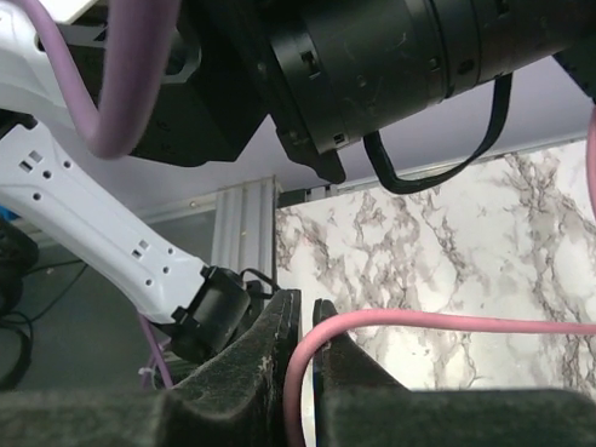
Depth estimate for the spot at x=50, y=75, please.

About 19.8 cm.

checking depth order, the spot at x=443, y=291 or the spot at x=86, y=267 nearer the camera?

The spot at x=443, y=291.

The spot at x=240, y=90 and the spot at x=339, y=293: how much farther off is the second one?

About 40.5 cm.

